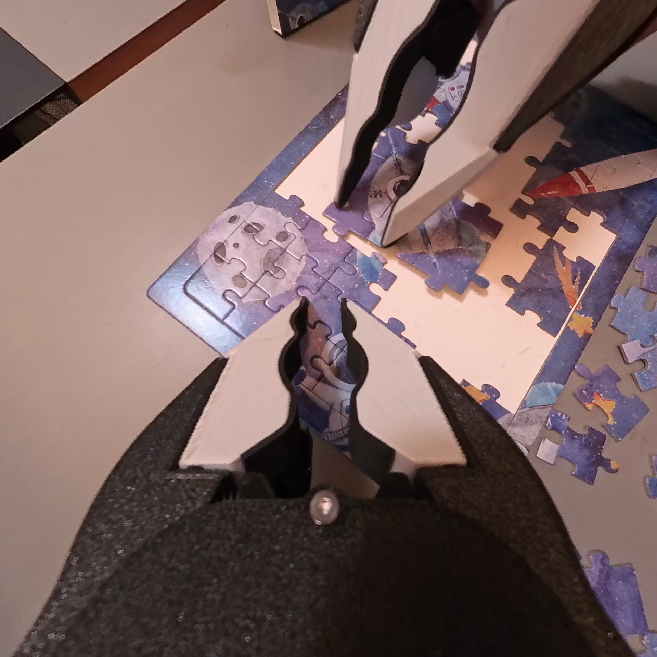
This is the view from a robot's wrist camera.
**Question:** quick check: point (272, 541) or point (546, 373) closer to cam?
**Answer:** Point (272, 541).

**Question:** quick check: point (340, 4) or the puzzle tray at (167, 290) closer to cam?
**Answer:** The puzzle tray at (167, 290).

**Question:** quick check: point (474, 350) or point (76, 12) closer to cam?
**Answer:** Point (474, 350).

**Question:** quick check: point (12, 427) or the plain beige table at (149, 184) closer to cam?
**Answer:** Point (12, 427).

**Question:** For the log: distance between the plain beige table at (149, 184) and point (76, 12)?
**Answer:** Around 15.8 cm.

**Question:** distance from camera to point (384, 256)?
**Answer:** 16.4 cm.

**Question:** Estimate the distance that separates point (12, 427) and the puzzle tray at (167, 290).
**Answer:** Best guess: 9.9 cm.

